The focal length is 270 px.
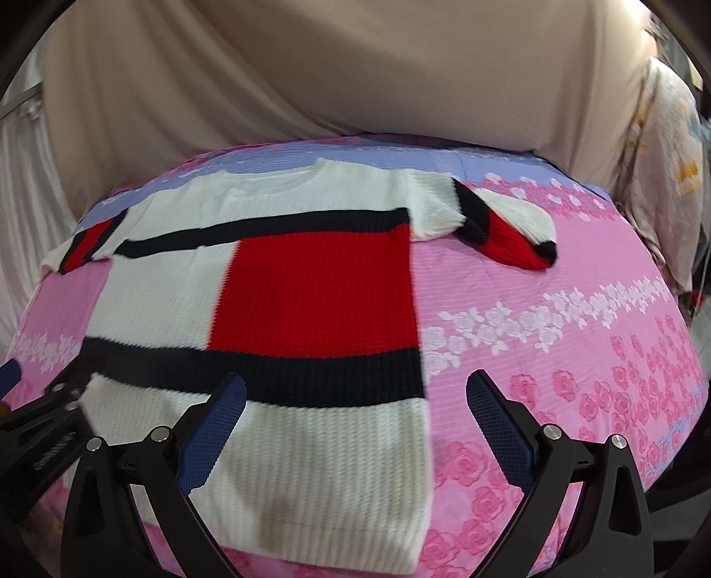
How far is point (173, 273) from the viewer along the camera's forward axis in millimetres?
298

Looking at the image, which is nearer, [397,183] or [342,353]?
[342,353]

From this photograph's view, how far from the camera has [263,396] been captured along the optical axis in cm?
21.6

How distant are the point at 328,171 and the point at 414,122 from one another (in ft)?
0.854

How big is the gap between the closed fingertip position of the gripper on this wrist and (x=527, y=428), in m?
0.081

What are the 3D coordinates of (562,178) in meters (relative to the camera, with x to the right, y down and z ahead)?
(0.517, -0.304, 0.494)

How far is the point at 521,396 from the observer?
0.720 feet

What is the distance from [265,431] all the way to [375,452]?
0.089 meters

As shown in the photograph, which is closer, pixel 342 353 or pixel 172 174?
pixel 342 353

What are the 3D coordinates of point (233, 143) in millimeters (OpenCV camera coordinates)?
(-315, -405, 576)

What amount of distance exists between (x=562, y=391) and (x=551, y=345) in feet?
0.187

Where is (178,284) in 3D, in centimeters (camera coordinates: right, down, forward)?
(-21.8, -2.0, 28.8)

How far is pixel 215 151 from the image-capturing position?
0.575m

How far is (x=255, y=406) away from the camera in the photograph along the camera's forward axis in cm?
21.0

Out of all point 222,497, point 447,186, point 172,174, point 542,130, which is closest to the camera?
point 222,497

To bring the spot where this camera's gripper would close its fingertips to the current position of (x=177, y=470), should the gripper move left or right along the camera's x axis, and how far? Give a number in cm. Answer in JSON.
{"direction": "left", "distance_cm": 5.3}

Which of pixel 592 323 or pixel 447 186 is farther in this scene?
pixel 447 186

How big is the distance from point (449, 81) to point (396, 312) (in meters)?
0.468

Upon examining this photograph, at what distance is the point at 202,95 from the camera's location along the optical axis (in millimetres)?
423

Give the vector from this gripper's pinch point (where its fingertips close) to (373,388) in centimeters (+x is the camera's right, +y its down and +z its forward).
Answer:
(1.4, 3.7, 9.3)

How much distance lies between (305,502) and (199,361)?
16.1cm

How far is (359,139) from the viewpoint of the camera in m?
0.587

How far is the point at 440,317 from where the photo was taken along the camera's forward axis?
0.276 meters

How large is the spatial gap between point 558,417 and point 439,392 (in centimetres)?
13.5

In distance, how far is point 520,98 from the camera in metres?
0.390

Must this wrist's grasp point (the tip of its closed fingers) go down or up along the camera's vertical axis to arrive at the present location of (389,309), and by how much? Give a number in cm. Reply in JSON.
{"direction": "up", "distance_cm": 2.8}

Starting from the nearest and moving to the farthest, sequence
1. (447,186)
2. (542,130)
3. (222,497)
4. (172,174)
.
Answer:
(222,497), (447,186), (542,130), (172,174)
